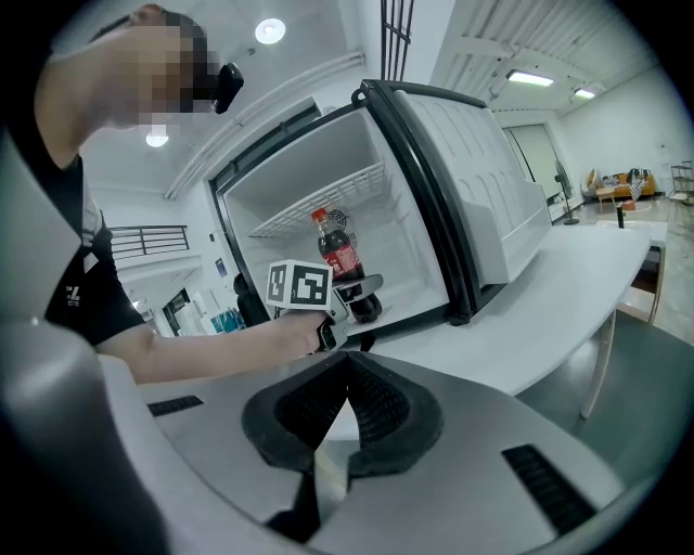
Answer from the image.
Point column 438, row 253 is at a depth of 10.5 in.
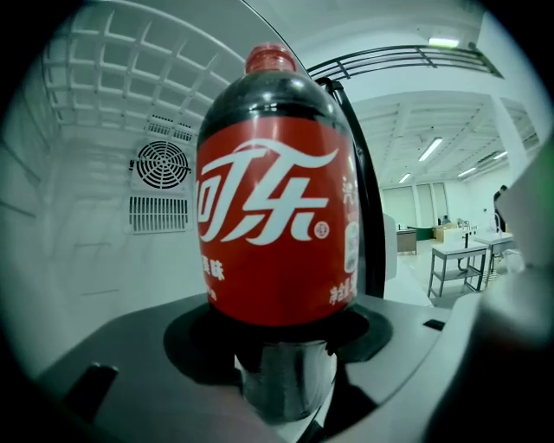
Point column 220, row 234 is at a depth of 2.7 in.
